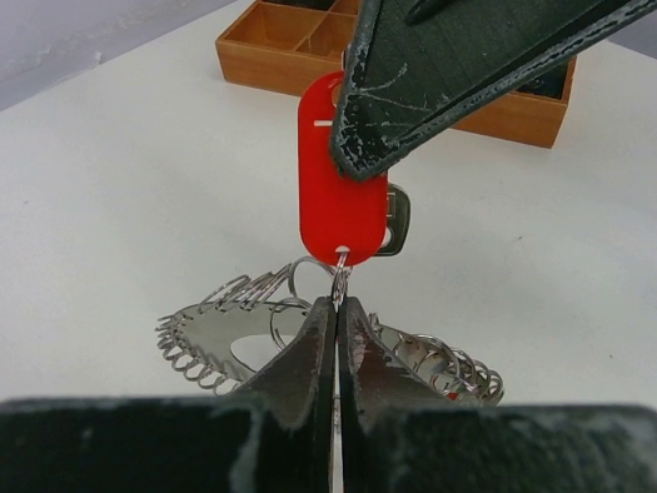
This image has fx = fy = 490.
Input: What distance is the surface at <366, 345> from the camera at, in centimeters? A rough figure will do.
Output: I'd say 10 cm.
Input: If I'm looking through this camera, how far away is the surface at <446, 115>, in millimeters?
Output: 107 mm.
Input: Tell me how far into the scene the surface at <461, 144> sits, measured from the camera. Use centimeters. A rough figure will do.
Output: Maybe 45 cm.
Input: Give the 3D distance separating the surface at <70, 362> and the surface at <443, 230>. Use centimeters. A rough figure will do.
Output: My estimate is 29 cm.
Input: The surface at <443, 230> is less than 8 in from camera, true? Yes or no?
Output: No.
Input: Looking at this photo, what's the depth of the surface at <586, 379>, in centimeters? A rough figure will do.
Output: It's about 31 cm away.
